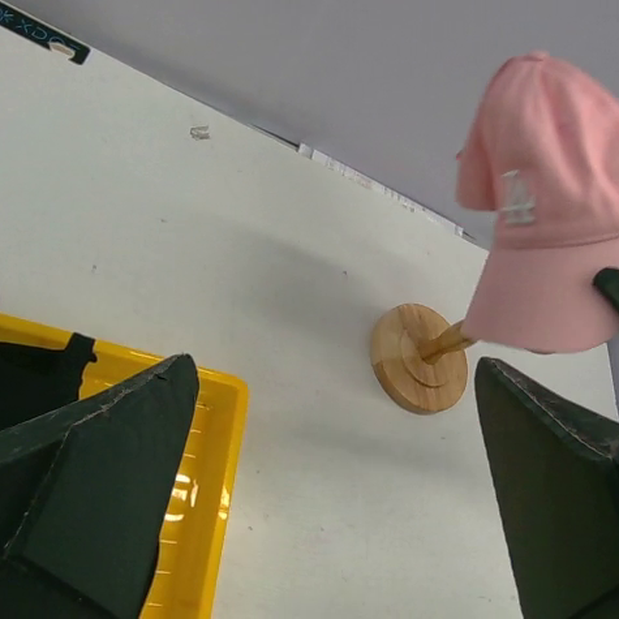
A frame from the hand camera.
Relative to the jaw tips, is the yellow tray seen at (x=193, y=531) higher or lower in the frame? Lower.
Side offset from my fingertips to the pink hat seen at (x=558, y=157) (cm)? Right by 14.1 cm.
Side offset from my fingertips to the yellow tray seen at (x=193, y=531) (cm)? Left by 14.0 cm.
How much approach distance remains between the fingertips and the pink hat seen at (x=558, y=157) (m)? 0.213 m.
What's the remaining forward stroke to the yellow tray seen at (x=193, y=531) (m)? 0.056 m.
